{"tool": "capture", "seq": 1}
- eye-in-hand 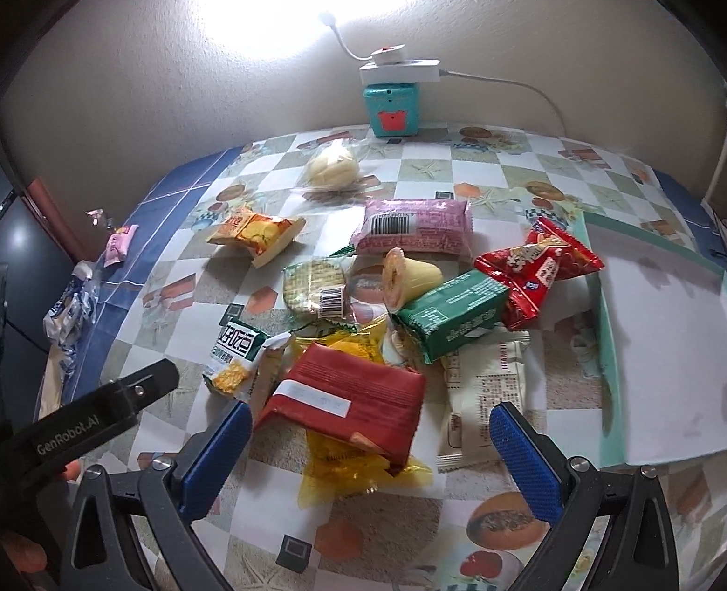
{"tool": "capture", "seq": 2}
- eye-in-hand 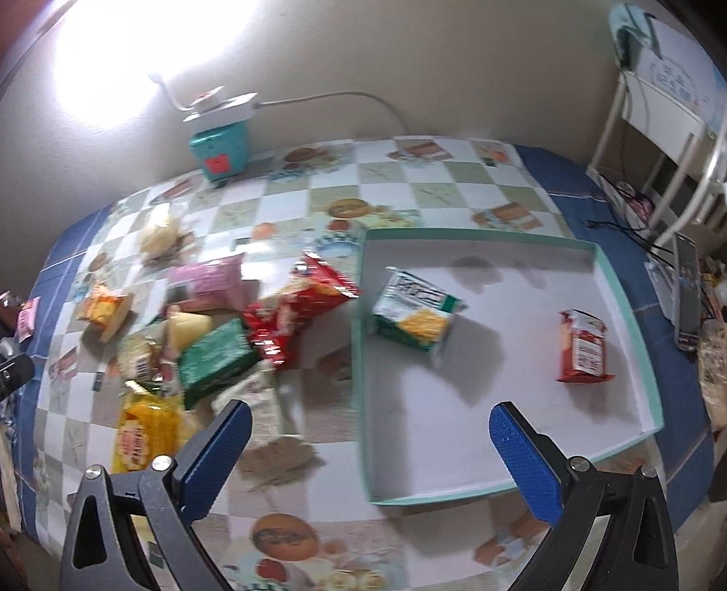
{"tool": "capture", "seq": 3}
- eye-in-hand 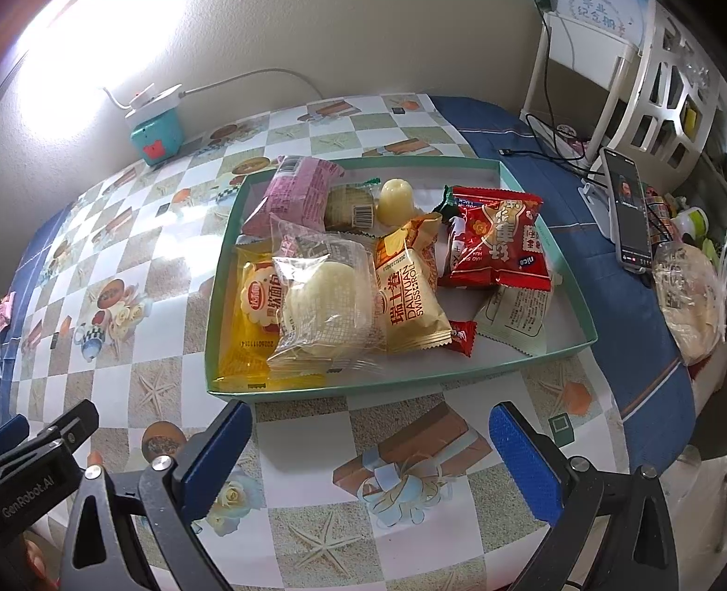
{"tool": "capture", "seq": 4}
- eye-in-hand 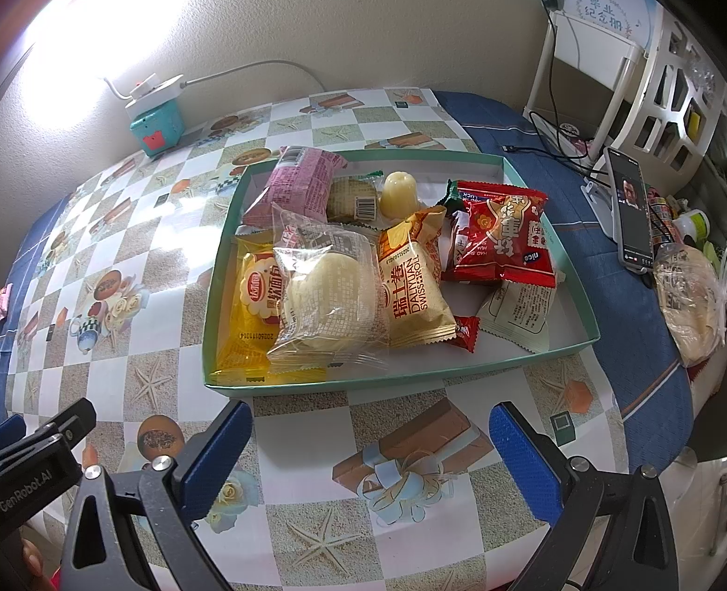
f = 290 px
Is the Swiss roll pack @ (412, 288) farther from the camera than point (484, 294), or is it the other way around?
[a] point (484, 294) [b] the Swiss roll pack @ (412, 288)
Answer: [a] point (484, 294)
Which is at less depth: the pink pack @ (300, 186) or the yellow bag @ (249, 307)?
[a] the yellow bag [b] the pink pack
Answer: [a] the yellow bag
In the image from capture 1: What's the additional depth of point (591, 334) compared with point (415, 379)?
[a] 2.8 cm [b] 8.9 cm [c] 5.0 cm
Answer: [c] 5.0 cm
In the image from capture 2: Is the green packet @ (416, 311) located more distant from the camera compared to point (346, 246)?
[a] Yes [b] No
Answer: [b] No
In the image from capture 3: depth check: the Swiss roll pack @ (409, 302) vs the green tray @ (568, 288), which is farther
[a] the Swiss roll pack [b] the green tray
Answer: [b] the green tray
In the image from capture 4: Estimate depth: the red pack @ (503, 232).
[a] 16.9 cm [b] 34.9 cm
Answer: [a] 16.9 cm
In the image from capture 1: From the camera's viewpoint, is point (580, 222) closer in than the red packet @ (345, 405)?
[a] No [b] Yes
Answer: [a] No
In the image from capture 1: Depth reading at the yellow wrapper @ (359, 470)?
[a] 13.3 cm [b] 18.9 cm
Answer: [a] 13.3 cm
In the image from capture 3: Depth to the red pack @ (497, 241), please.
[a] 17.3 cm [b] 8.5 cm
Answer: [a] 17.3 cm
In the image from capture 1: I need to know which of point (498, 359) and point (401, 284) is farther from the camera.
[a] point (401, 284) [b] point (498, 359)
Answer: [a] point (401, 284)
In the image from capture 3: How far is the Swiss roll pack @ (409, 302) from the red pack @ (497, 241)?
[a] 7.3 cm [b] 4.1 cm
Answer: [a] 7.3 cm
